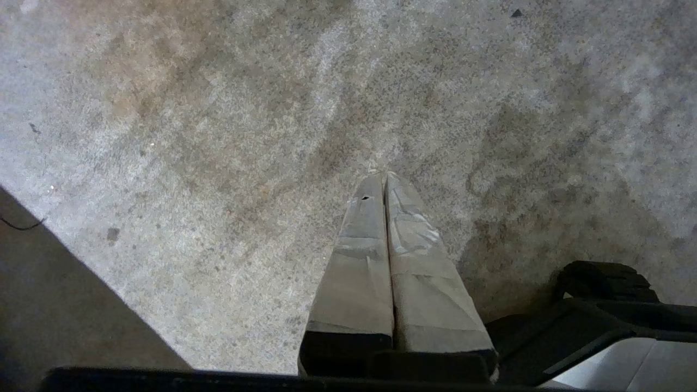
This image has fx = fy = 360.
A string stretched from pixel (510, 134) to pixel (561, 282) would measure 24 centimeters.
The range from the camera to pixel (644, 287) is 44 centimeters.
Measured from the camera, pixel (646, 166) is 52 centimeters away.
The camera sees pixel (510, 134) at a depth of 51 centimeters.
